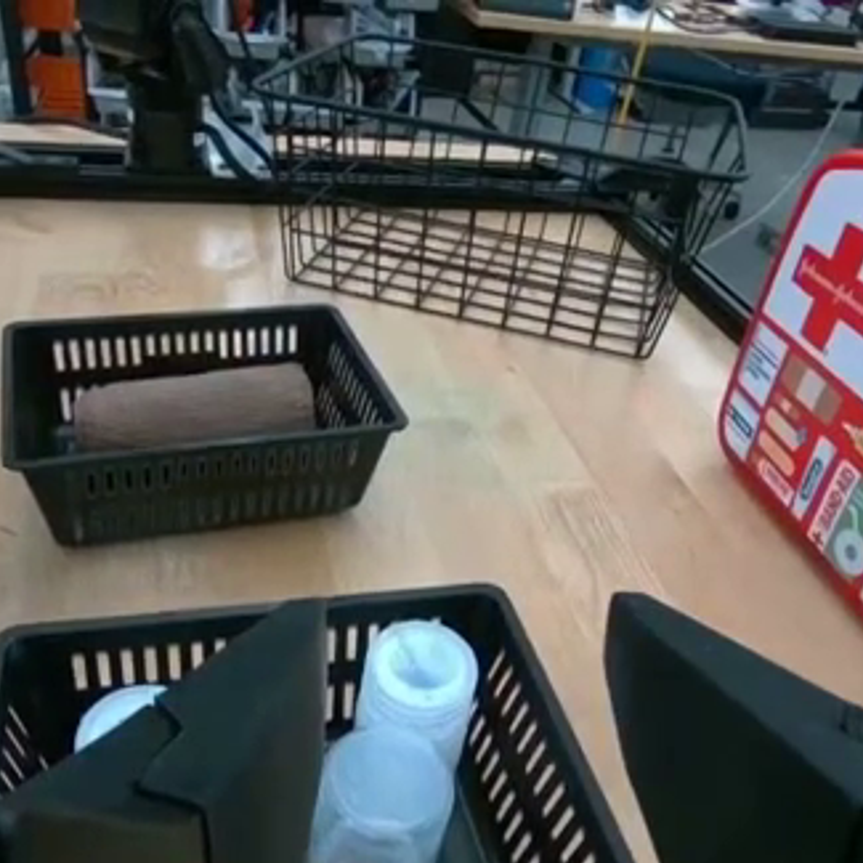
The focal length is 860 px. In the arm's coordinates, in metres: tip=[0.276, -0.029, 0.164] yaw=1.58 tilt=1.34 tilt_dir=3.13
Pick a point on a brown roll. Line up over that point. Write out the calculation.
Brown roll: at (189, 407)
Where the gripper would land: below the image
Error right in the image ≈ -0.091 m
Error up in the image ≈ 0.262 m
Image right, in the arm's axes = (cos(yaw), sin(yaw)) = (cos(1.58), sin(1.58)) = (-0.009, 1.000)
Image up, in the arm's axes = (-sin(yaw), cos(yaw)) = (-1.000, -0.009)
Move = error right * image right + error up * image up = -0.091 * (-0.009, 1.000) + 0.262 * (-1.000, -0.009) = (-0.261, -0.093) m
Target = tip + move = (0.276, -0.029) + (-0.261, -0.093) = (0.015, -0.122) m
Distance to move = sqrt((-0.261)^2 + (-0.093)^2) = 0.277 m
Already lined up (within 0.02 m)? 0.277 >= 0.02, so no
